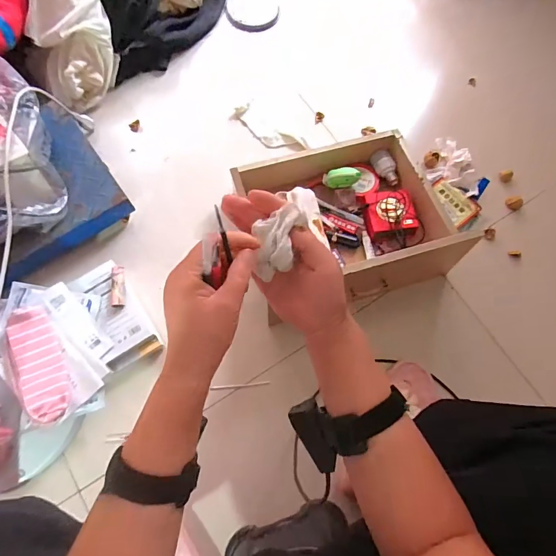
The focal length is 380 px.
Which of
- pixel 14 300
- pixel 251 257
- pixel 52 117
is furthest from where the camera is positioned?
pixel 52 117

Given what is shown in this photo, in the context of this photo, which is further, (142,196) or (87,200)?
(142,196)

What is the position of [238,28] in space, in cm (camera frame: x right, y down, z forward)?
(-10.1, -63.7, 97.5)

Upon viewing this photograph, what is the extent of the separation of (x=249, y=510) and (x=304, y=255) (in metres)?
0.508

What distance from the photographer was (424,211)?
76.5cm

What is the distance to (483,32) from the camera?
1.127m

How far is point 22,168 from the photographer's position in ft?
2.075

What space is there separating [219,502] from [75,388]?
1.009ft

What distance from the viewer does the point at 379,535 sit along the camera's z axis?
34.6cm

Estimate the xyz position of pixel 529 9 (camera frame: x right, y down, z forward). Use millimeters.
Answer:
(709, -759, 1081)

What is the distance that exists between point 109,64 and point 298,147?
457 millimetres

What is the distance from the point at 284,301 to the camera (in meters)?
0.372

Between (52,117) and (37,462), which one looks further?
(52,117)

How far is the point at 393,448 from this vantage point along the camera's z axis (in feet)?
1.143

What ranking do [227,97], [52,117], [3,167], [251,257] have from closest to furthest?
1. [251,257]
2. [3,167]
3. [52,117]
4. [227,97]

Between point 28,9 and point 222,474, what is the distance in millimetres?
983

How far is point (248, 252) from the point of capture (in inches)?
12.81

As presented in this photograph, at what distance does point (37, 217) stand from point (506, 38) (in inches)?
52.30

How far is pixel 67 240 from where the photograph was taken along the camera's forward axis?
2.404 feet

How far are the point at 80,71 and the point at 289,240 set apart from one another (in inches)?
30.71

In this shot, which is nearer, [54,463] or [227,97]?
[54,463]

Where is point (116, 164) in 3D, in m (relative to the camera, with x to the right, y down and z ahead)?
(-0.353, -0.248, 0.839)

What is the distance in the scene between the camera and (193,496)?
2.147ft
